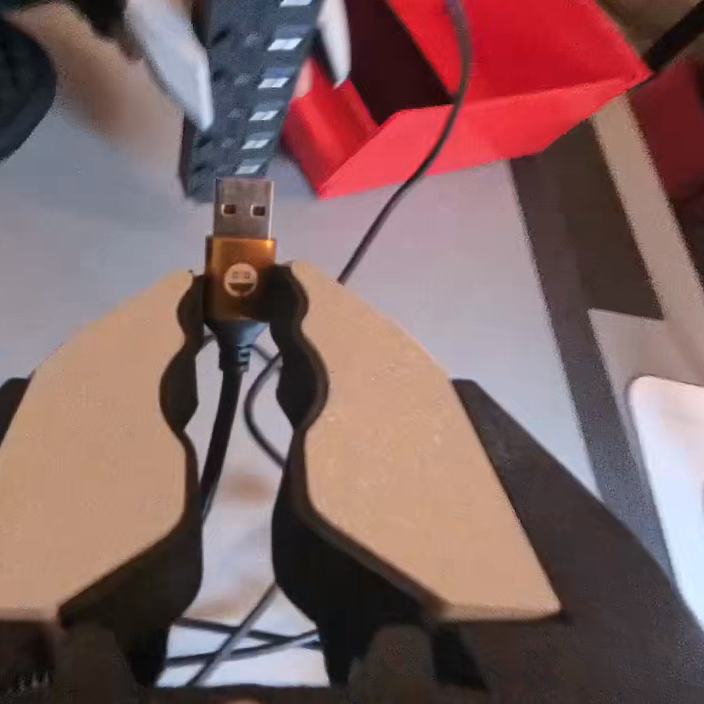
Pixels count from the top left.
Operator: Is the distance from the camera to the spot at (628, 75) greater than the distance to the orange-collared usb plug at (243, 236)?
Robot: yes
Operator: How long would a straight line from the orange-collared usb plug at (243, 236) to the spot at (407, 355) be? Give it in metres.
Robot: roughly 0.047 m
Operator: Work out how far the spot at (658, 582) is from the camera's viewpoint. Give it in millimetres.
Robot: roughly 75 mm
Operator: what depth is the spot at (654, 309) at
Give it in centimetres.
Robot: roughly 58.4 cm
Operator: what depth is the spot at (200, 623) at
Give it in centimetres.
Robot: roughly 29.4 cm
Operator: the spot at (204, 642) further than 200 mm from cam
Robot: yes
